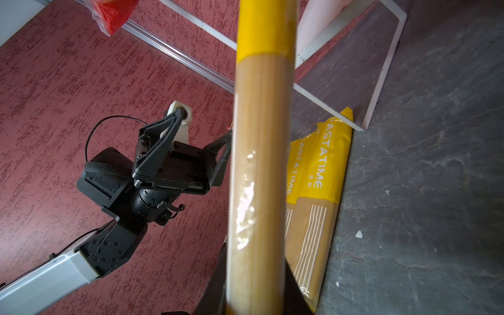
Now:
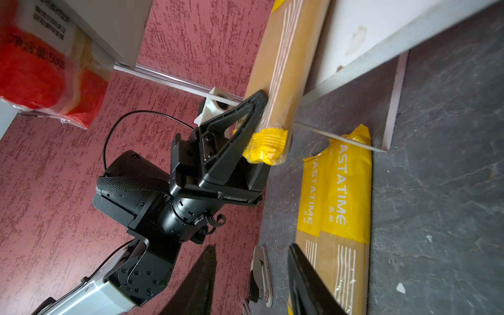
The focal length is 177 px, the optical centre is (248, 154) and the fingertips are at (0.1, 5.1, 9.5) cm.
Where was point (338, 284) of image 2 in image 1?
[307, 236]
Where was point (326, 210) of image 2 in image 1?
[305, 179]
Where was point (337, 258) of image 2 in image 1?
[310, 215]
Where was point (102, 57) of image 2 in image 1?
out of view
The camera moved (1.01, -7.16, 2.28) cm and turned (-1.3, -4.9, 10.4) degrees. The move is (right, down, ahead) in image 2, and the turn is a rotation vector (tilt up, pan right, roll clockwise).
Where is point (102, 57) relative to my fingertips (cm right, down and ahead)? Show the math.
Same point in image 1: out of view, so can't triangulate
Depth ≈ 15.5 cm
Right of the camera ≈ -12.9 cm
Down from the camera ≈ -7.9 cm
From the fingertips = (right, down, depth) − fingertips = (-12.9, -7.9, 15.5) − (0.1, 5.1, 9.5) = (-13.0, -13.0, 6.0) cm
If I closed now, would that point be between the fingertips? no
